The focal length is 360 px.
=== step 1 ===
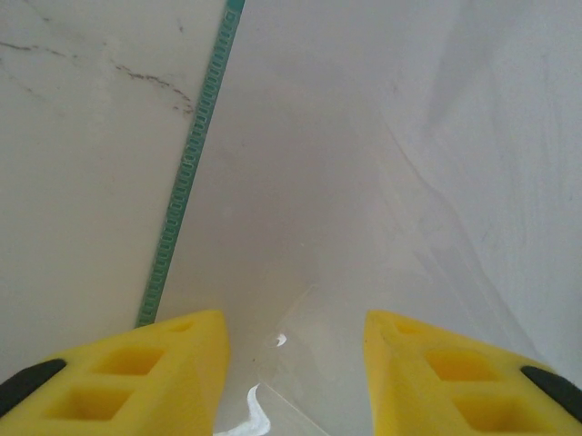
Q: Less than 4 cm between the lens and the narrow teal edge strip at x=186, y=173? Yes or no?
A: no
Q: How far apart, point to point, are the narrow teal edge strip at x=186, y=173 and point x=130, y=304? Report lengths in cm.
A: 3.4
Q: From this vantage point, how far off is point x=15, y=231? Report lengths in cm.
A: 7.2
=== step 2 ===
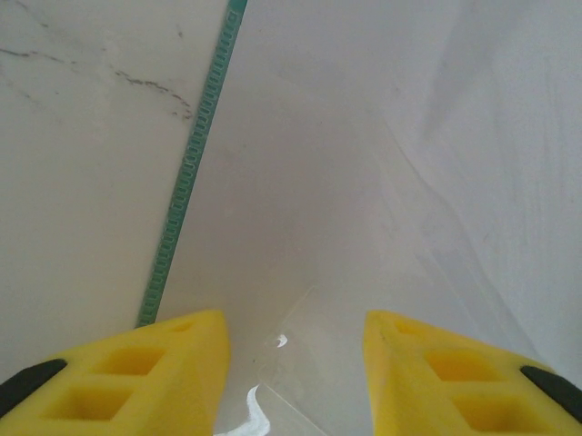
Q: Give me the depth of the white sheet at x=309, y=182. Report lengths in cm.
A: 10.2
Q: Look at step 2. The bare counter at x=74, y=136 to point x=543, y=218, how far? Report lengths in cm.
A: 18.0
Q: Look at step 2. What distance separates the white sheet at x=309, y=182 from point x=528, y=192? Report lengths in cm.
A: 10.8
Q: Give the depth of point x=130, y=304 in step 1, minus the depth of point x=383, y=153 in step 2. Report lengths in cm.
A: -3.1
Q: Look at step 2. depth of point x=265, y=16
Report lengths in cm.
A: 9.3
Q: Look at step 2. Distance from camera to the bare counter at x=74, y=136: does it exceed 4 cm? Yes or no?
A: yes
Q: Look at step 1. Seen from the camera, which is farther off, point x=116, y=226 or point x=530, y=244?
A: point x=530, y=244
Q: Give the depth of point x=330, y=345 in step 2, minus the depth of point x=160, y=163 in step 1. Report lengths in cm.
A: 2.5
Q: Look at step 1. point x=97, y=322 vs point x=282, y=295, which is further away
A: point x=282, y=295
